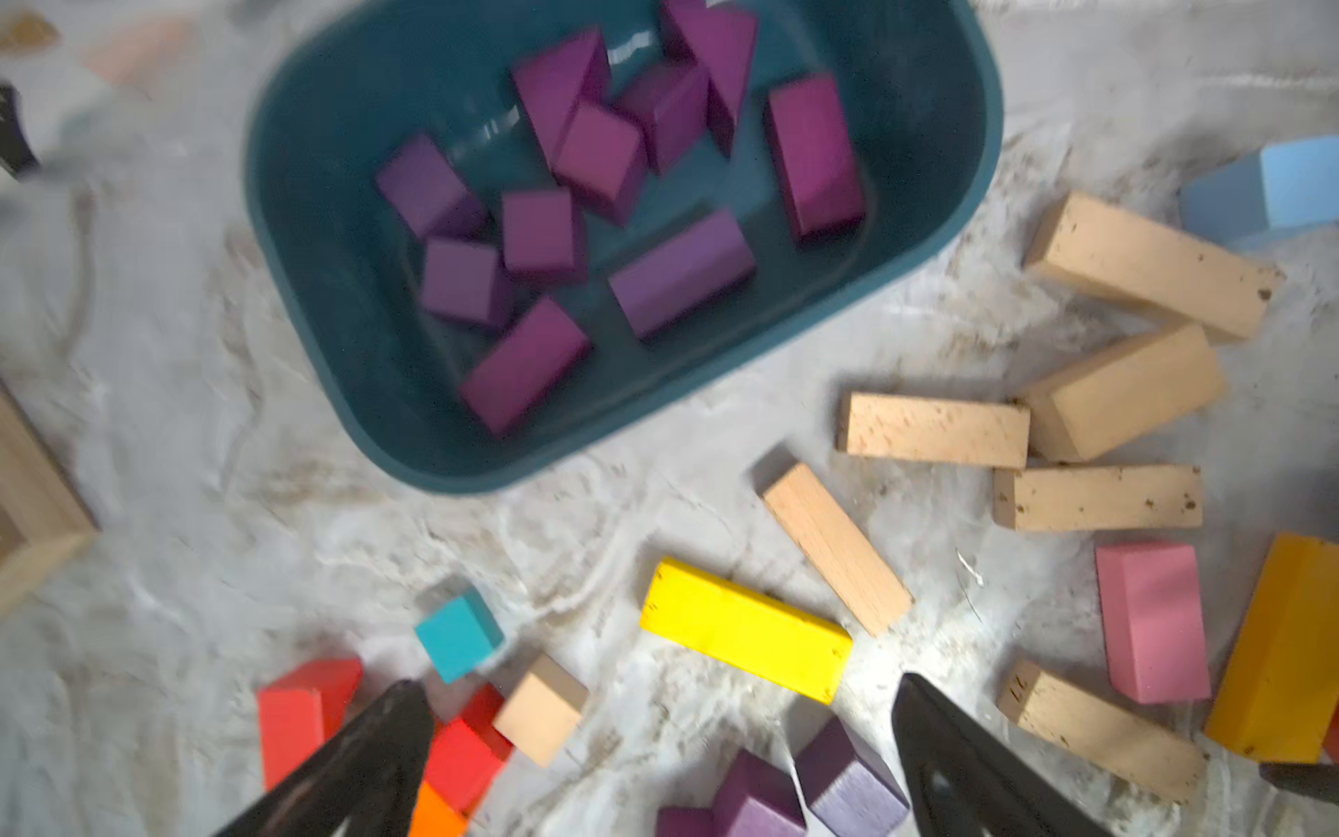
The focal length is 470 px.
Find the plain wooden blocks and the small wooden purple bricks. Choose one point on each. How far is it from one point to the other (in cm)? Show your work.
Plain wooden blocks: at (935, 430), depth: about 20.6 cm
Small wooden purple bricks: at (681, 273), depth: about 20.4 cm
Offset across the image: about 12.8 cm
Depth offset = 20.6 - 20.4 = 0.2 cm
Total distance = sqrt(offset across the image^2 + depth offset^2) = sqrt(12.8^2 + 0.2^2) = 12.8 cm
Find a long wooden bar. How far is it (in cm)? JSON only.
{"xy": [747, 630], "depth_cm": 21.0}
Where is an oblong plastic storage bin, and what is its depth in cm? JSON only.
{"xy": [942, 109], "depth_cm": 17.4}
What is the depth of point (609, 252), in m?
0.222
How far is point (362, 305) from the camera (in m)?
0.211
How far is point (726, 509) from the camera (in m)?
0.225
